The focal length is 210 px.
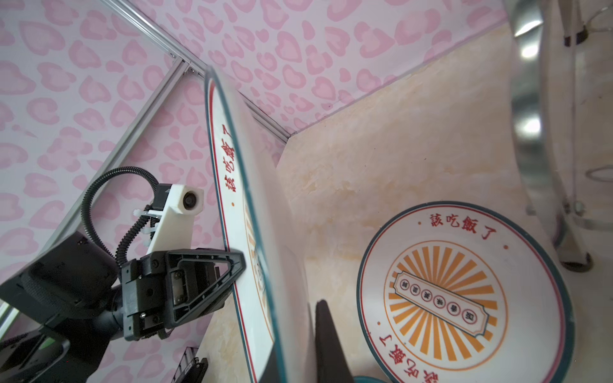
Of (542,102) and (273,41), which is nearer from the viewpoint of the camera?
(542,102)

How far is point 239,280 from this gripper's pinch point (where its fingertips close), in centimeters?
13.3

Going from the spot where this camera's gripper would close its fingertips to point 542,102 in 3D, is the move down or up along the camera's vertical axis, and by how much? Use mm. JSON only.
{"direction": "up", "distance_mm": 90}

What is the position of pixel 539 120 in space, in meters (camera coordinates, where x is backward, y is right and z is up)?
(-0.101, 0.111, 0.032)

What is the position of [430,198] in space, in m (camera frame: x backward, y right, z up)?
(-0.276, 0.163, -0.006)

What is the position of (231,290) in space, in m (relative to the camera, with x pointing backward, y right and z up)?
(-0.221, -0.075, -0.094)

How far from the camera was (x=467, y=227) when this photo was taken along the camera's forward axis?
0.734 ft

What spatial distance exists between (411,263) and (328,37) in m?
0.452

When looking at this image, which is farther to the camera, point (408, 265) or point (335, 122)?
point (335, 122)

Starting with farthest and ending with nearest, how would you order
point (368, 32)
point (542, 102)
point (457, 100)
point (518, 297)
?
point (368, 32)
point (457, 100)
point (518, 297)
point (542, 102)

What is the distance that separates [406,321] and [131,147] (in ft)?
2.296

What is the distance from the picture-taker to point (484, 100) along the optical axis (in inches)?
10.97

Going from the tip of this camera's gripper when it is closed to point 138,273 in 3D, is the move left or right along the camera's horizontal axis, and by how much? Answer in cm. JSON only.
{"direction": "left", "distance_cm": 15.6}

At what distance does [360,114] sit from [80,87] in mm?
702

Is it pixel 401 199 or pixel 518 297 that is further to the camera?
pixel 401 199

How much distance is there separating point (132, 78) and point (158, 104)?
96 mm

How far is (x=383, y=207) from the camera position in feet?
1.070

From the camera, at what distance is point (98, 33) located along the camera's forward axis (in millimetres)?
564

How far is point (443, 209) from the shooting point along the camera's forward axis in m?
0.245

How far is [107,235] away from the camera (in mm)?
560

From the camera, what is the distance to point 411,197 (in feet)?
0.981

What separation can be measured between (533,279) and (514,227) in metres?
0.041

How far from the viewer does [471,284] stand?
0.667 ft

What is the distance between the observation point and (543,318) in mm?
162

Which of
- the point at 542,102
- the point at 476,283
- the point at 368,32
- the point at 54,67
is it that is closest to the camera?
the point at 542,102

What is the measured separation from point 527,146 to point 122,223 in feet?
2.534

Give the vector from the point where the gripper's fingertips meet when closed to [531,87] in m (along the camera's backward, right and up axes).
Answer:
(-0.008, 0.109, 0.098)
